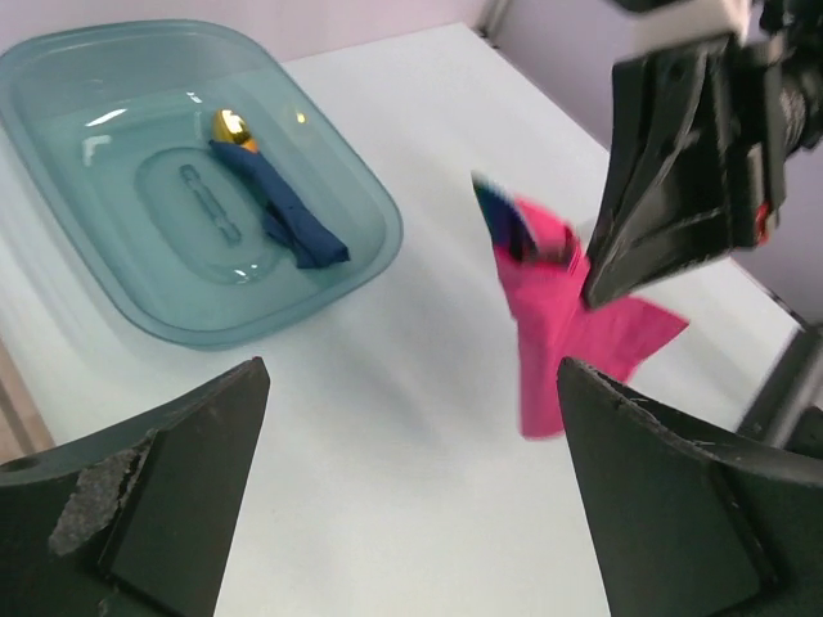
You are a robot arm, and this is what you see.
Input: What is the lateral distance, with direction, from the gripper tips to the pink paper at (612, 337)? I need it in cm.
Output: right 10.8
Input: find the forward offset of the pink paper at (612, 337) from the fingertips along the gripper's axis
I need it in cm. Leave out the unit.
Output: 8.0
